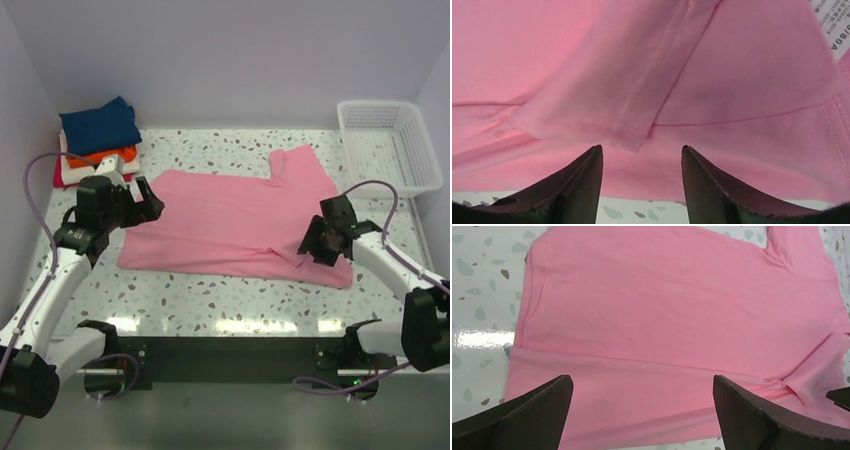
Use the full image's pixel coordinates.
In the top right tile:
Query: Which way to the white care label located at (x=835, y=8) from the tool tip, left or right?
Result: Confirmed: right.
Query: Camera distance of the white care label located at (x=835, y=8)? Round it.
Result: About 5 in from the camera.
